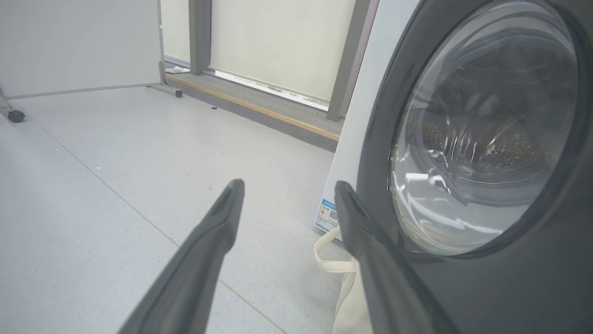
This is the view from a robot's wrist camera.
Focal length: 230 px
A string stretched from pixel (301, 97) to pixel (141, 28) would measure 4 feet.
Looking through the camera, pixel (155, 69) is about 5 feet away.
In this photo, of pixel (301, 97) and pixel (62, 272), the one closer to the camera is pixel (62, 272).
The distance separating pixel (86, 321) and pixel (109, 142) is roughly 3 feet.
